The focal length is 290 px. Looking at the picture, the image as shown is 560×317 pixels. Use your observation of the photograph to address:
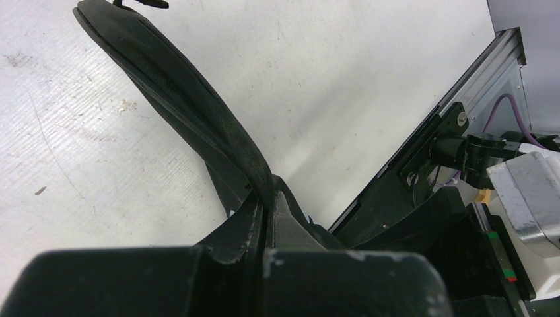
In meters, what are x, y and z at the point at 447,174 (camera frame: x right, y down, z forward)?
(0.344, 0.025, 0.577)

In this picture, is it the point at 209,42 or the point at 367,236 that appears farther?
the point at 367,236

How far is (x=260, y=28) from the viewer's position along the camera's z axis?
1.172 ft

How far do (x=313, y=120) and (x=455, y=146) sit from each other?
0.949 ft

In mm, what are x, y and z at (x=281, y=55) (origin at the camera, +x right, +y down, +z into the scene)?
(4, -142, 378)

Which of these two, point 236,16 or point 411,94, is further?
point 411,94

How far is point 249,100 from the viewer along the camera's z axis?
374 mm

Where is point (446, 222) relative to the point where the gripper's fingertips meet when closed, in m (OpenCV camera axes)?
(0.120, 0.024, 0.044)

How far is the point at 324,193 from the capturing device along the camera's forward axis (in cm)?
47.0

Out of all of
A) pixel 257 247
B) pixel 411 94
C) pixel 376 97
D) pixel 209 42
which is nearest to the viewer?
pixel 257 247

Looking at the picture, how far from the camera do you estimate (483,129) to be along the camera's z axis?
63.0 cm

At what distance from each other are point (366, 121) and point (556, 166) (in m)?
0.347

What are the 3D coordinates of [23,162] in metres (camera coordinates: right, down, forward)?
(-0.257, 0.001, 0.285)

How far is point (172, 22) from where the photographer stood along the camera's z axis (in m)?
0.313

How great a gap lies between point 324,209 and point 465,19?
43.3 centimetres

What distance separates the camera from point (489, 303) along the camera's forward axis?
0.155m

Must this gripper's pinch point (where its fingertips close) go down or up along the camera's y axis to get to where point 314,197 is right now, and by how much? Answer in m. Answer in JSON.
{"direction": "down", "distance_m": 0.039}

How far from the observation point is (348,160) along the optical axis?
1.558 ft

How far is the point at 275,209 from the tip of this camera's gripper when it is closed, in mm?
38

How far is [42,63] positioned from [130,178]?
14.0cm

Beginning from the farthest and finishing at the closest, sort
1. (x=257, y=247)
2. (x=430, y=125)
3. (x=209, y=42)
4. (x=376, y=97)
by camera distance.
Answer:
(x=430, y=125) > (x=376, y=97) > (x=209, y=42) > (x=257, y=247)

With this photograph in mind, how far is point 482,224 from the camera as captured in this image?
183 mm

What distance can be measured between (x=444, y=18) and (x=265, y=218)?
56.1cm

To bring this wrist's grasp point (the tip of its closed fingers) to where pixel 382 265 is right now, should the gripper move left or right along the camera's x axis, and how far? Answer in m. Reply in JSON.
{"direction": "right", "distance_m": 0.017}

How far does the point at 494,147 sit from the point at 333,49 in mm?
323

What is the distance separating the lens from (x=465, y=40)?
532 millimetres
